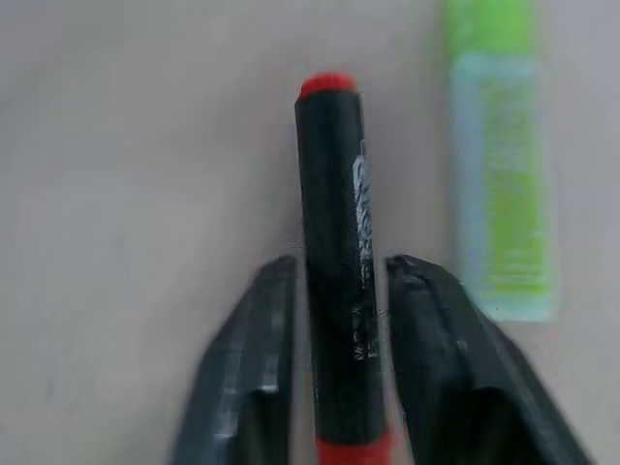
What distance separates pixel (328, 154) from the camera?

3.7 inches

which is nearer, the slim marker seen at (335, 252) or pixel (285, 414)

pixel (285, 414)

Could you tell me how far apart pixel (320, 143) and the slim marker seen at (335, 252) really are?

1.1 inches

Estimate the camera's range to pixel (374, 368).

3.7 inches

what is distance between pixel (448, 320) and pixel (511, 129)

2.8 inches

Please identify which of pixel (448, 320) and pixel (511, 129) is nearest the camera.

pixel (448, 320)

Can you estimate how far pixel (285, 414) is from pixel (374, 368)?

1.4 inches

